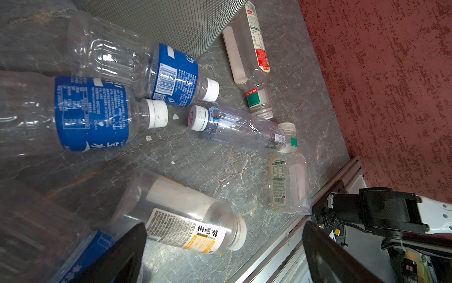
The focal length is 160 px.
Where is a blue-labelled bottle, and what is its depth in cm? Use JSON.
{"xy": [112, 53], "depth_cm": 14.9}
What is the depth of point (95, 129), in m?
0.13
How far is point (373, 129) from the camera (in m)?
0.56
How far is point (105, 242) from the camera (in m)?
0.13
